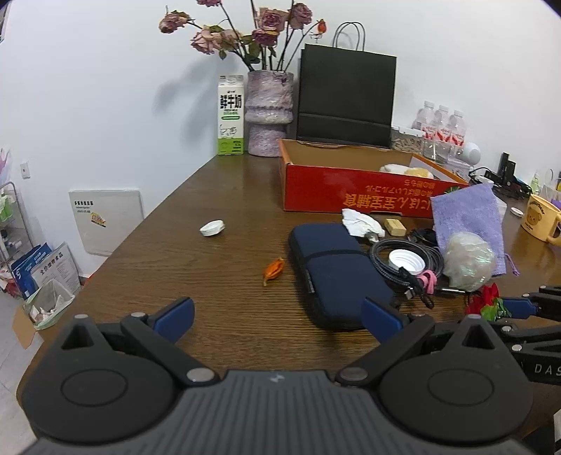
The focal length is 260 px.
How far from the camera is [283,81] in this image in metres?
0.591

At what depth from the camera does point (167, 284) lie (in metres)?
0.235

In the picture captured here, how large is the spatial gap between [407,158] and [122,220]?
41.14 inches

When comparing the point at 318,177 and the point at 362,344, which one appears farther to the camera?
the point at 318,177

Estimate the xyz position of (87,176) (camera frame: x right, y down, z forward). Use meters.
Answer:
(-0.807, -0.246, 0.871)

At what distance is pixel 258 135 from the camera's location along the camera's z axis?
26.61 inches

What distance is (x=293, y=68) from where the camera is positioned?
0.665 meters

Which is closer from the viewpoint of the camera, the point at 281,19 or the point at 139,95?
the point at 281,19

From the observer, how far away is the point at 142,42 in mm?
619

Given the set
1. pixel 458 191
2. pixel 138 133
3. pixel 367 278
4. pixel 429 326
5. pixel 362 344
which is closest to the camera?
pixel 429 326

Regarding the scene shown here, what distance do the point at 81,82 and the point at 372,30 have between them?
1.065 metres

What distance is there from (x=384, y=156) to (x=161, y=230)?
19.72 inches

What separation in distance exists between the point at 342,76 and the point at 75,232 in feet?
4.302

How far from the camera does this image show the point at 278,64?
1.858ft

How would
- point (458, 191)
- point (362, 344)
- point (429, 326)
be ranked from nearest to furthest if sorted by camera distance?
point (429, 326) < point (362, 344) < point (458, 191)

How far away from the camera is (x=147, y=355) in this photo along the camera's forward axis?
69 mm

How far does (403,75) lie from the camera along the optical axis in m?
0.639

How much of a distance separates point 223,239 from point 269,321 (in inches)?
5.40

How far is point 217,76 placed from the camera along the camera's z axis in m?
0.690

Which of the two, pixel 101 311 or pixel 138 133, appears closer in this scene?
pixel 101 311

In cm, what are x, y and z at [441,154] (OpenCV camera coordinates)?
(49.8, -24.3, 65.8)

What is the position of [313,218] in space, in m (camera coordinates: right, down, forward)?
(0.050, -0.023, 0.369)

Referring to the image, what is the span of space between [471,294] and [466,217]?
10.9 cm
